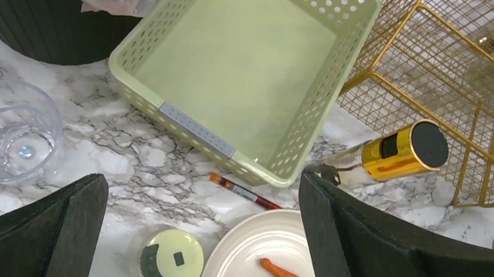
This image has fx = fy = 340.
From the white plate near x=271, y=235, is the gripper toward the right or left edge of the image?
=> left
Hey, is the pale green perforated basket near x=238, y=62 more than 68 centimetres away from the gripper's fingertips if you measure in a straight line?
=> no
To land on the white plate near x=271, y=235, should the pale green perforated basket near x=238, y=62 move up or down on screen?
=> down
